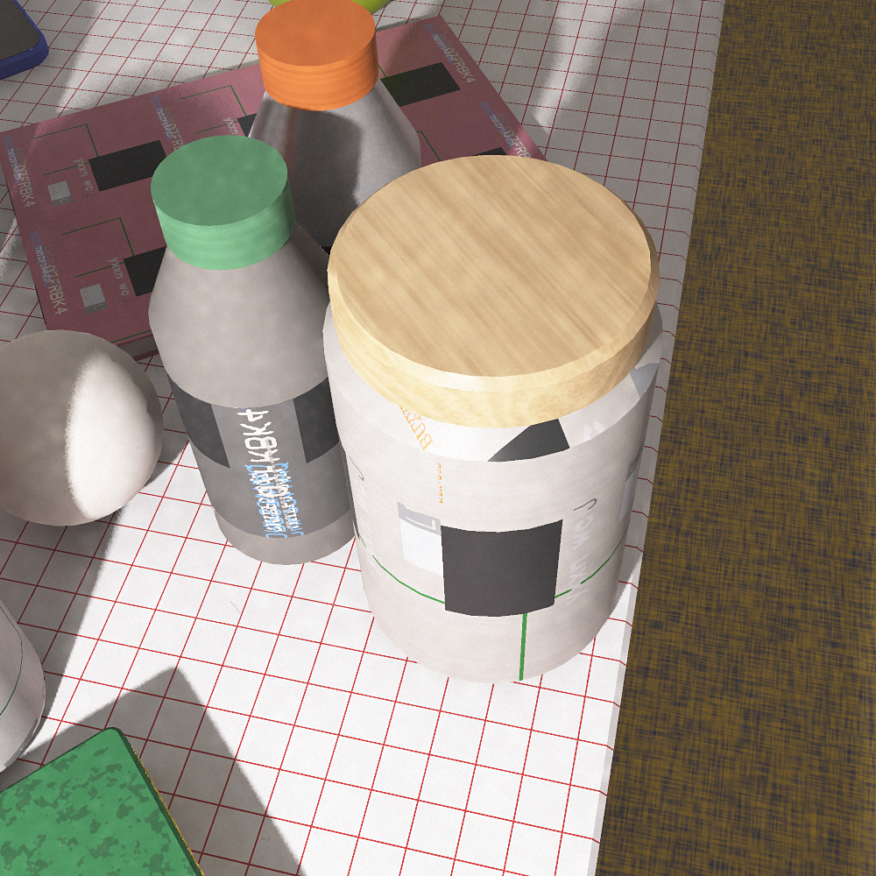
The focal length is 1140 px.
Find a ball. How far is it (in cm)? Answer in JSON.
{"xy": [74, 427], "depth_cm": 30.7}
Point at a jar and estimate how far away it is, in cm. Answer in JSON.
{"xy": [492, 406], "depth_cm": 21.5}
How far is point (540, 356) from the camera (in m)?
0.21
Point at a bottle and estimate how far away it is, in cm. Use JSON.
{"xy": [250, 349], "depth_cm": 26.4}
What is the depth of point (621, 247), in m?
0.23
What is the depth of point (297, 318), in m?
0.27
